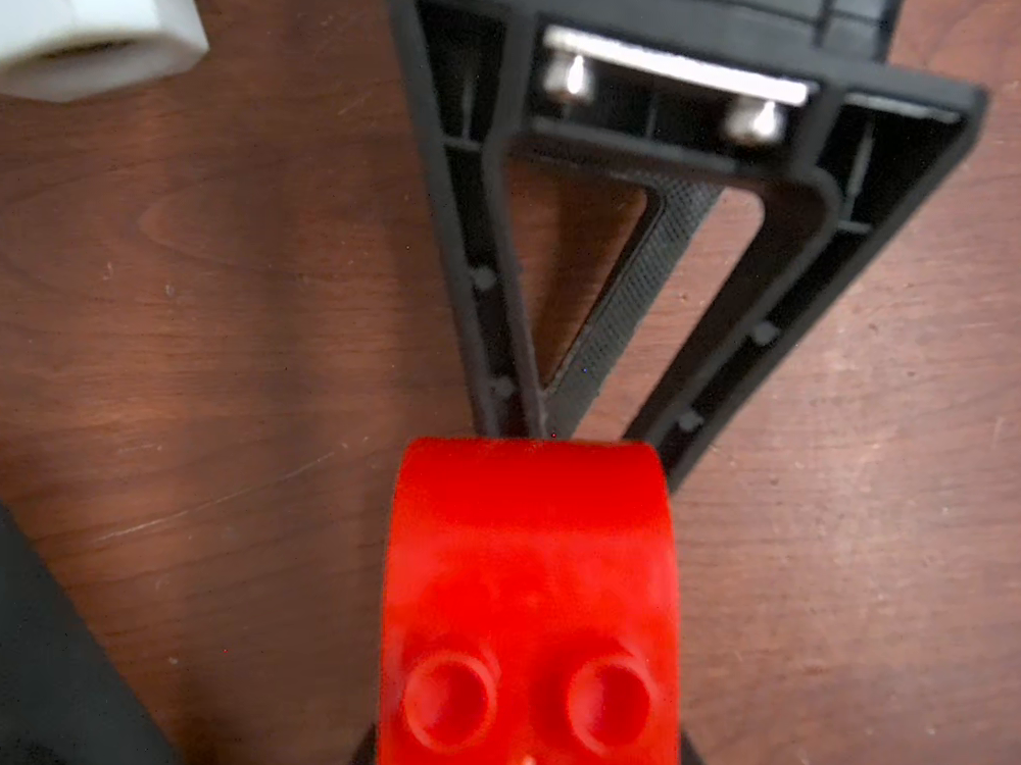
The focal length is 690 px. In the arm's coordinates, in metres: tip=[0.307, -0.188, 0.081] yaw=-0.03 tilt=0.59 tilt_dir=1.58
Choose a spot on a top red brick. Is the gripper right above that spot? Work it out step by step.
Top red brick: at (525, 619)
Spot straight below the gripper: (530, 738)
Gap right in the picture ≈ 0.000 m
Gap up in the picture ≈ 0.021 m
Picture right, in the arm's axes = (cos(yaw), sin(yaw)) = (cos(-0.03), sin(-0.03)) = (1.000, -0.030)
Picture up, in the arm's axes = (-sin(yaw), cos(yaw)) = (0.030, 1.000)
Move = gap right × picture right + gap up × picture up = 0.000 × (1.000, -0.030) + 0.021 × (0.030, 1.000) = (0.001, 0.021) m
New position = tip + move = (0.307, -0.188) + (0.001, 0.021) = (0.308, -0.167) m
Length of the move = √(0.001² + 0.021²) = 0.021 m
Lined up (within 0.02 m)? 0.021 ≥ 0.02, so no
